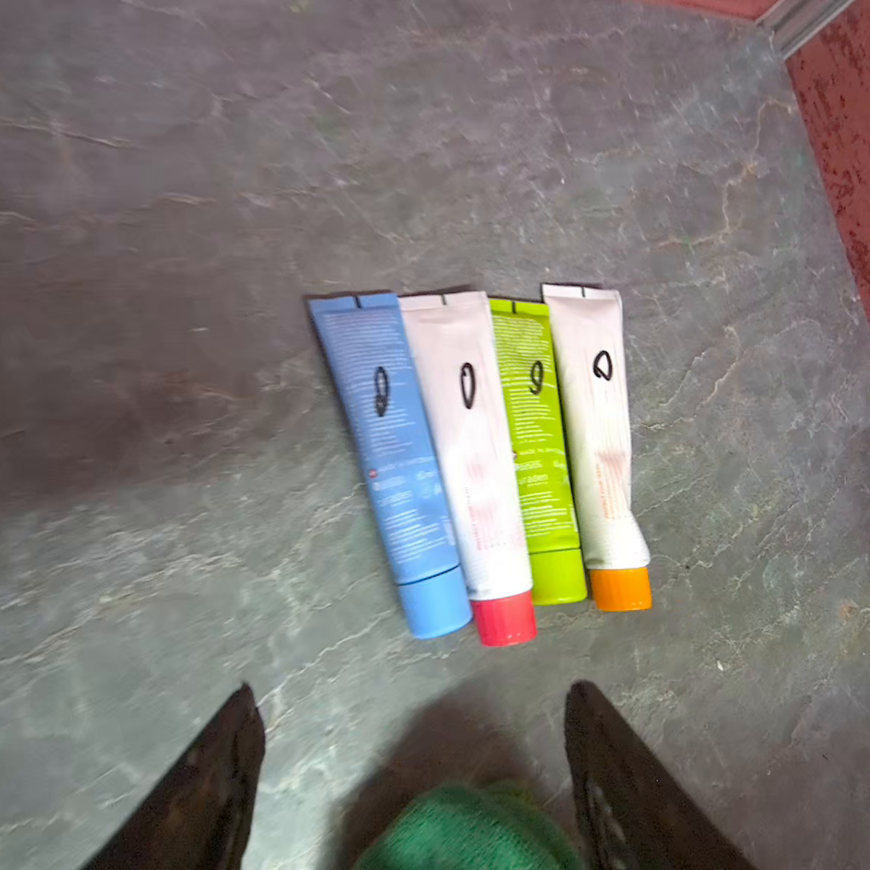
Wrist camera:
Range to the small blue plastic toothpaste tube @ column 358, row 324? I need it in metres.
0.232
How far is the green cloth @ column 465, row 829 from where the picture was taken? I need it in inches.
7.2
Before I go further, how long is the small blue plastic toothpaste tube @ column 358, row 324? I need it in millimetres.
151
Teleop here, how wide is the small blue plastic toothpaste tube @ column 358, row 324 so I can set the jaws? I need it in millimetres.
34
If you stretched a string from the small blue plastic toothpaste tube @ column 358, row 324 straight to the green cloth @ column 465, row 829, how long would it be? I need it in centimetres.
19.9
